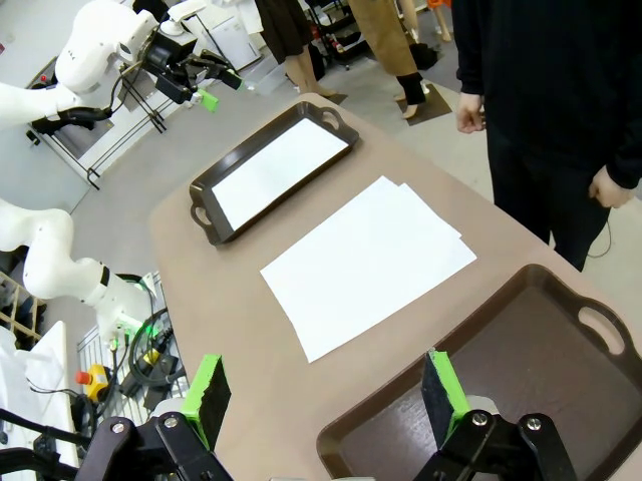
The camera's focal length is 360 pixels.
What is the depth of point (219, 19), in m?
3.530
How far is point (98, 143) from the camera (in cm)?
390.9
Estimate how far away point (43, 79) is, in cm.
298.1
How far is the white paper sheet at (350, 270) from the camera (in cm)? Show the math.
True size: about 29.2 cm
Endpoints: (287, 314), (432, 215)
Size in pixels = sqrt((432 - 287)^2 + (314 - 215)^2) = 176 px
Distance from the camera = focal length * true size / size in pixels = 360 * 29.2 / 176 = 59.7 cm
